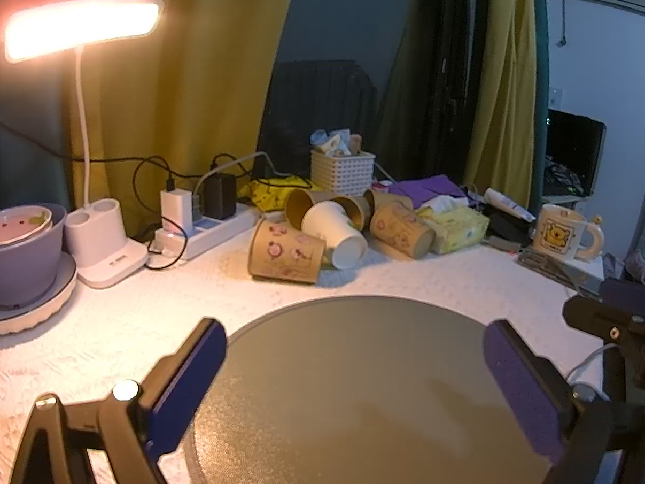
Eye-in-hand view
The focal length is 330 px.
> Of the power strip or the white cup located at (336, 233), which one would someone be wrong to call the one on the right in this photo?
The power strip.
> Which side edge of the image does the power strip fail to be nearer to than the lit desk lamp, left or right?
Left.
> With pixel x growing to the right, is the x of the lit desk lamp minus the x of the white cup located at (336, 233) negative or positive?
Negative.
